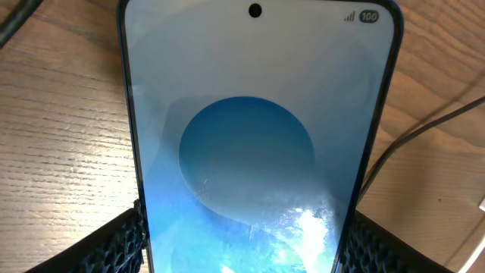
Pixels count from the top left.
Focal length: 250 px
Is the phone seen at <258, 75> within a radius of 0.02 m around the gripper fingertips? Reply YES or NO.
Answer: NO
